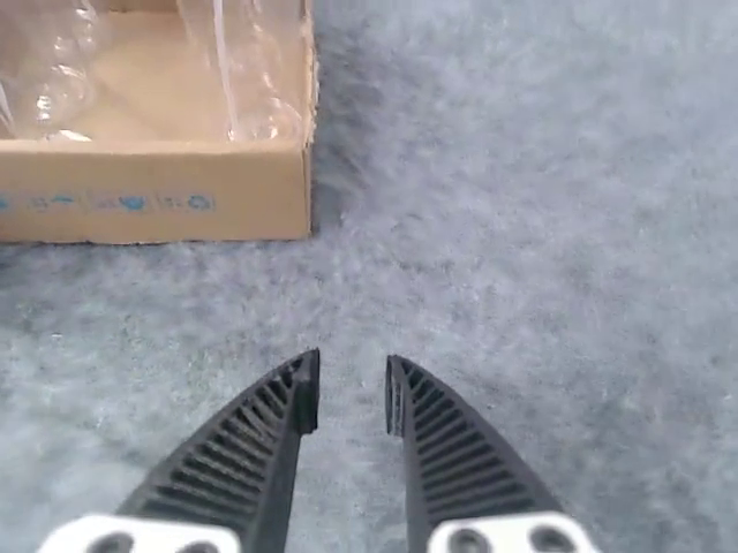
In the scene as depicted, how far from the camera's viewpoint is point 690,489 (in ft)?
0.576

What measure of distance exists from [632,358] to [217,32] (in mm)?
257

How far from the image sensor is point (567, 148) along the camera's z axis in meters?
0.261

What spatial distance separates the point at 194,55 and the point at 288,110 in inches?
2.58

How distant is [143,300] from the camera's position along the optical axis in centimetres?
20.1

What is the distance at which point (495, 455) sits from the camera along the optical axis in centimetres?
9.5

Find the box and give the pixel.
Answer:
(149, 201)

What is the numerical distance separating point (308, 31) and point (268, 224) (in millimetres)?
83

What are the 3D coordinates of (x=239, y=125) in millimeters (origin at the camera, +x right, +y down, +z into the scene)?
(-68, -74, 253)

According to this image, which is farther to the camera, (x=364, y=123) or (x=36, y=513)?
(x=364, y=123)

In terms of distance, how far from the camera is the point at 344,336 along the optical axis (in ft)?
0.650

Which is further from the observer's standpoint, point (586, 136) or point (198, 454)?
point (586, 136)

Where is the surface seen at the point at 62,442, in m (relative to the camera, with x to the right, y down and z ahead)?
(-0.104, 0.055, 0.172)

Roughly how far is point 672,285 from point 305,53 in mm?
182

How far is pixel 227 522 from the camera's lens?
0.081 metres

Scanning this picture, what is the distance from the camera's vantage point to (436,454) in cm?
9.7

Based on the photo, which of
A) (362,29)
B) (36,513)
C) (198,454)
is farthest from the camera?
(362,29)

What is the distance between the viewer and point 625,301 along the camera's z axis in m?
0.215
